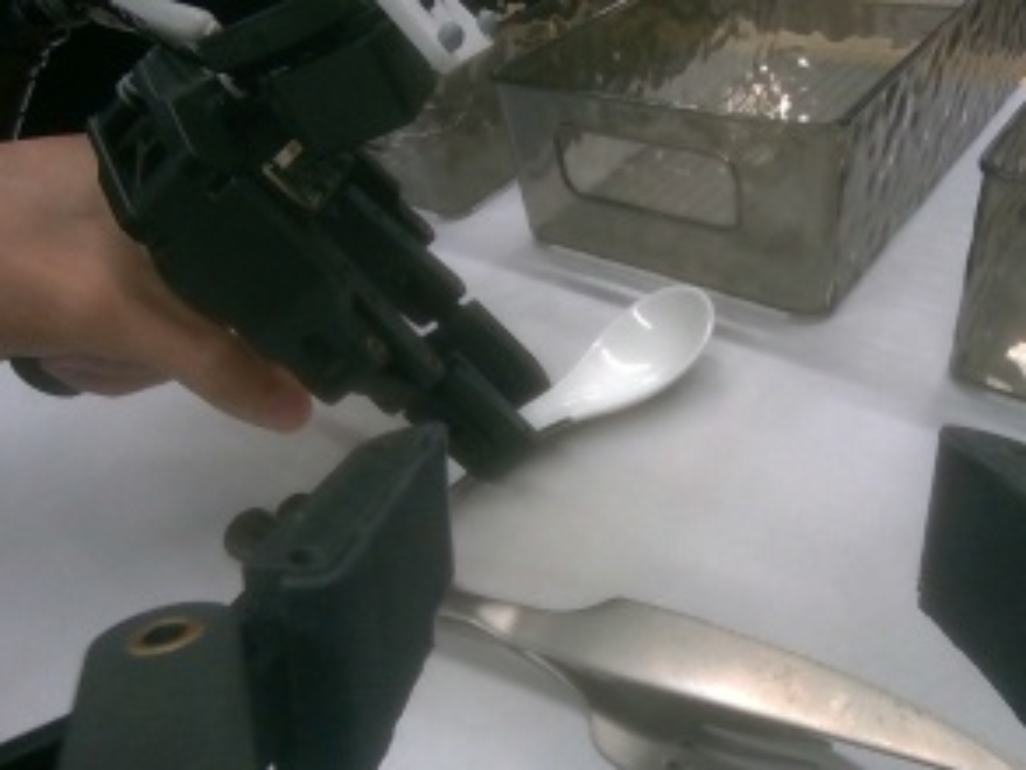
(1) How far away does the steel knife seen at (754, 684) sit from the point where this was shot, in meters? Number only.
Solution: 0.190
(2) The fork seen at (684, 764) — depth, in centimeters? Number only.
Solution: 17.8
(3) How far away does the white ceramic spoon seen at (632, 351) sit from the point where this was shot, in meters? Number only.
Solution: 0.281
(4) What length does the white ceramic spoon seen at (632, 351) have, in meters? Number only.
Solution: 0.068
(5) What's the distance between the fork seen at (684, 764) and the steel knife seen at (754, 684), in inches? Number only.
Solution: 1.1
